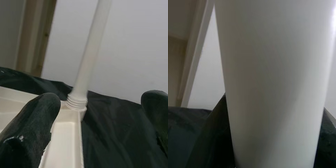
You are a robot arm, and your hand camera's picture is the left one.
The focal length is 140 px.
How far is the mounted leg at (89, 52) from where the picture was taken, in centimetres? ~28.4 cm
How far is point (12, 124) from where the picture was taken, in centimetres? ~6.5 cm
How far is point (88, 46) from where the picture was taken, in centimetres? ~28.5 cm
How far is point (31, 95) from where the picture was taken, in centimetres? ~26.0 cm
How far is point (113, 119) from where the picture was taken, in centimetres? ~36.9 cm
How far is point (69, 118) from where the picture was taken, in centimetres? ~28.3 cm
